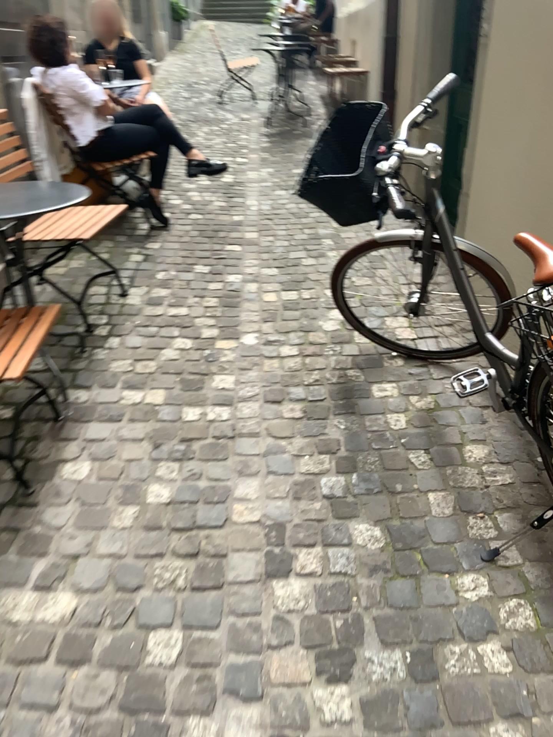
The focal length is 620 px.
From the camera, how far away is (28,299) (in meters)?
2.15

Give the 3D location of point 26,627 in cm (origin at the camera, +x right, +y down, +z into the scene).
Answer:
(-64, 69, 159)

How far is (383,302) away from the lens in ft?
9.55

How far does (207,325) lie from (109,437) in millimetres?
887

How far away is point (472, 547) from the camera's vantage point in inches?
70.7

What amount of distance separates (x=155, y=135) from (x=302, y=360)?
6.54 ft

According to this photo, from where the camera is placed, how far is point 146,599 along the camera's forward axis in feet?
5.49

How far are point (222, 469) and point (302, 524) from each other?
1.20 ft

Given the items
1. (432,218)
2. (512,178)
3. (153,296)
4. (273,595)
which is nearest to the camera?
(273,595)

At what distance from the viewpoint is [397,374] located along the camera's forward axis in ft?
8.38

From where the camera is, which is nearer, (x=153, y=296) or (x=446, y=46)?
(x=153, y=296)

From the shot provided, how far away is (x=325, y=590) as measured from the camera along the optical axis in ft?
5.58

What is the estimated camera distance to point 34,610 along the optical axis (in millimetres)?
1633

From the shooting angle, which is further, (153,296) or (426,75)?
(426,75)

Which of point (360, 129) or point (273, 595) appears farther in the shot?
point (360, 129)

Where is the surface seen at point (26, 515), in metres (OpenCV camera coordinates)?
(-0.77, 0.48, 1.91)

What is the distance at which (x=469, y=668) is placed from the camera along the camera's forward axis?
4.90ft

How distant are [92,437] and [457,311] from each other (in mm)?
1471

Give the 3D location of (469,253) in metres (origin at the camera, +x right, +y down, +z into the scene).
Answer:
(0.68, -0.37, 2.16)

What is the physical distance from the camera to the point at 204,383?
8.36ft

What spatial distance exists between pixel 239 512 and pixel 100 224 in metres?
1.57

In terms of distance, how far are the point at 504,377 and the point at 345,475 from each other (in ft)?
1.98

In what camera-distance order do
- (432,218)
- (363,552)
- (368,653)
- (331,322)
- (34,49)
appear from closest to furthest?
(368,653) → (363,552) → (432,218) → (331,322) → (34,49)
